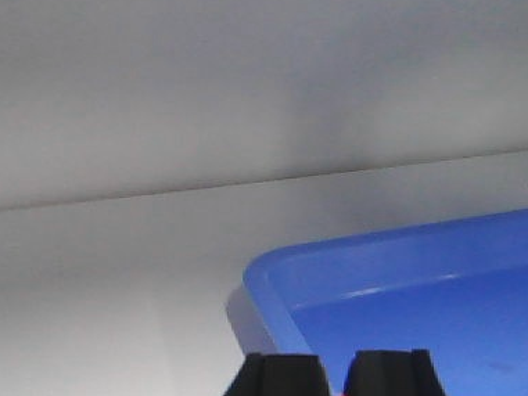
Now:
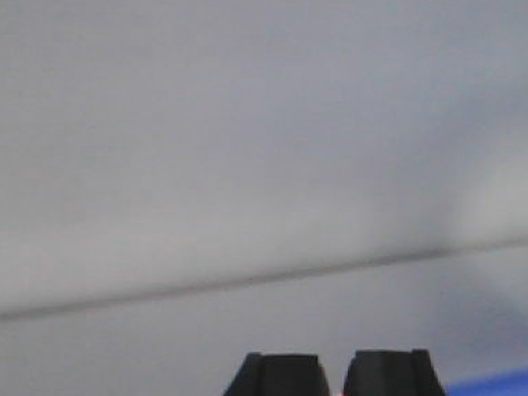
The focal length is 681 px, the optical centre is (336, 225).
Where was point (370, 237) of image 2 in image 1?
[285, 154]
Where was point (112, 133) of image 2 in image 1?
[46, 47]
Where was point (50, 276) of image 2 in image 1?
out of view
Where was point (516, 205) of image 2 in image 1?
[414, 129]
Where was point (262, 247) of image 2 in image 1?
[186, 160]
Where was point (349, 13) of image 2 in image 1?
out of view
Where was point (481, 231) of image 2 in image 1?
[384, 152]
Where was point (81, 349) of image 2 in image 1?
[20, 239]
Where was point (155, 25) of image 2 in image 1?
out of view
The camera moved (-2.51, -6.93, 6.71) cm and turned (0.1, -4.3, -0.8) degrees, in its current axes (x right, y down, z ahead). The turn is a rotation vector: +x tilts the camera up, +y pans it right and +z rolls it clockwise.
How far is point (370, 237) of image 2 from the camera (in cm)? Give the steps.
In image 1: (285, 154)
Lens distortion: small
Without the rotation = (285, 154) rotated by (-0.1, 4.3, 0.8) degrees = (337, 155)
Disparity in y = 155 - 237 = -82 px
Pixels from centre = 155 - 225 = -70 px
Depth = (focal length · move down - pixels from centre · move ahead) / disparity = (681 · (-6.93) - (-70) · 6.71) / (-82) = (-4719.33 - (-469.7)) / (-82) = -4249.63 / (-82) = 51.8 cm
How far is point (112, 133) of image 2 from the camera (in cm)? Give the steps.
In image 1: (46, 47)
Lens distortion: small
Without the rotation = (46, 47) rotated by (-0.1, 4.3, 0.8) degrees = (107, 50)
Disparity in y = 50 - 133 = -83 px
Pixels from centre = 50 - 225 = -175 px
Depth = (focal length · move down - pixels from centre · move ahead) / disparity = (681 · (-6.93) - (-175) · 6.71) / (-83) = (-4719.33 - (-1174.25)) / (-83) = -3545.08 / (-83) = 42.7 cm
